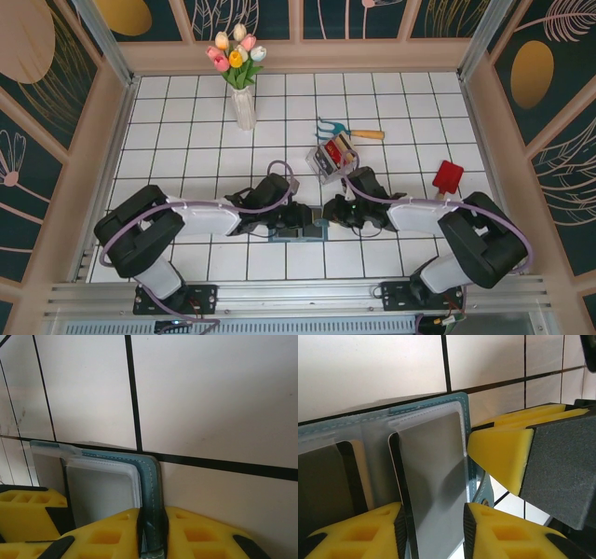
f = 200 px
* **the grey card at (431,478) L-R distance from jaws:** Left by 0.2 cm
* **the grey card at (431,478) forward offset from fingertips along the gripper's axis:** 2.2 cm
